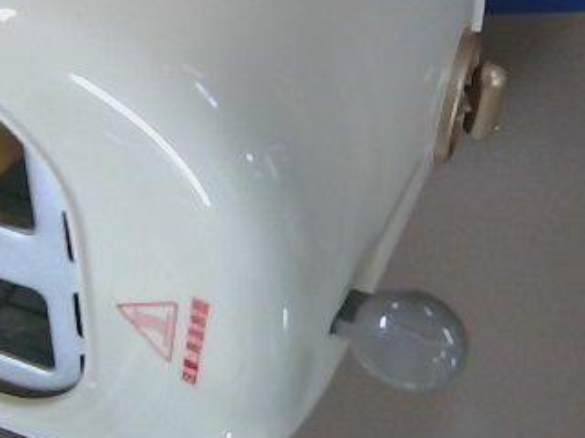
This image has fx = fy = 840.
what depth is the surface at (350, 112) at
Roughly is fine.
7 inches.
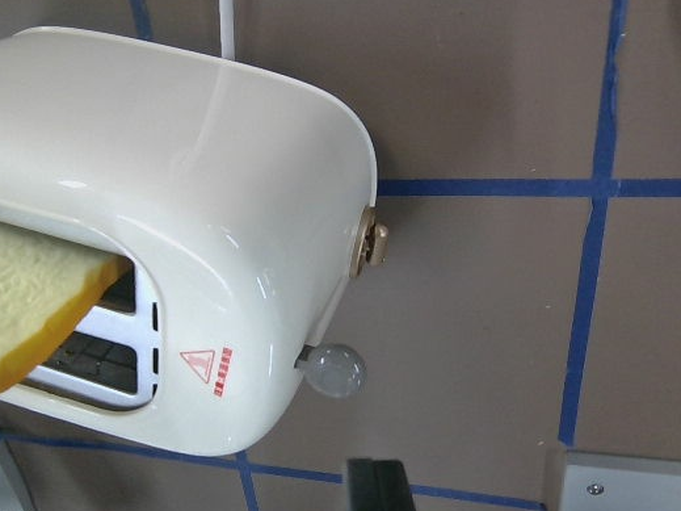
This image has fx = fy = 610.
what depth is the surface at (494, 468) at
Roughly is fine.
17 inches.
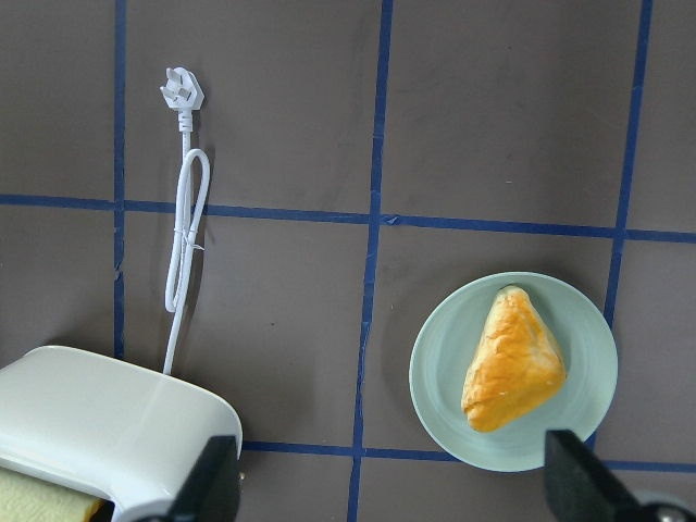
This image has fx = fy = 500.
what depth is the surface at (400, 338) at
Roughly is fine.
20 inches.
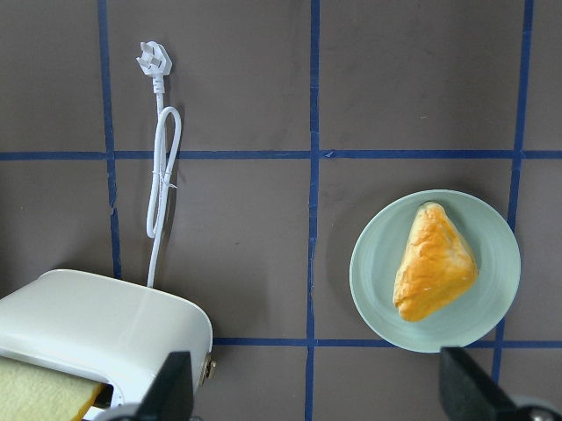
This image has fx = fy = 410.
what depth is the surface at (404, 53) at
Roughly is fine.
18 inches.
